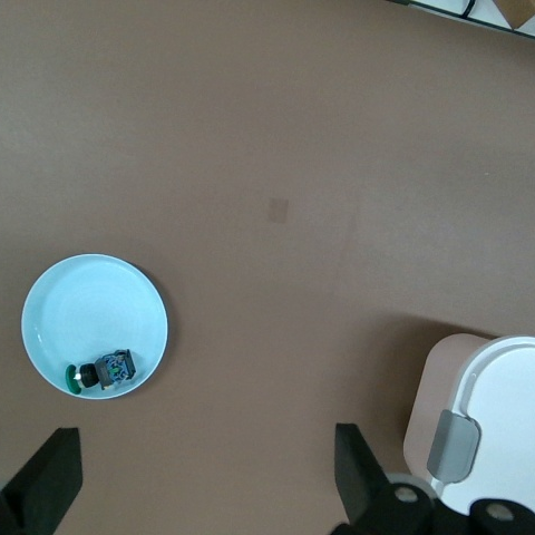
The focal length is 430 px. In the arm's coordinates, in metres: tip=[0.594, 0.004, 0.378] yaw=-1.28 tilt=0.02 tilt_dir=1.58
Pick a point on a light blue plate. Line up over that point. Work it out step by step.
Light blue plate: at (90, 301)
Spot straight below the gripper: (236, 296)
Gap right in the picture ≈ -0.188 m
Gap up in the picture ≈ -0.003 m
Picture right, in the arm's axes = (cos(yaw), sin(yaw)) = (cos(-1.28), sin(-1.28)) = (0.287, -0.958)
Picture up, in the arm's axes = (-sin(yaw), cos(yaw)) = (0.958, 0.287)
Move = gap right × picture right + gap up × picture up = -0.188 × (0.287, -0.958) + (-0.003) × (0.958, 0.287) = (-0.057, 0.179) m
Target = tip + move = (0.594, 0.004) + (-0.057, 0.179) = (0.537, 0.183) m
Length of the move = √((-0.057)² + 0.179²) = 0.188 m
Lined up before the move (within 0.02 m)? 0.188 ≥ 0.02, so no
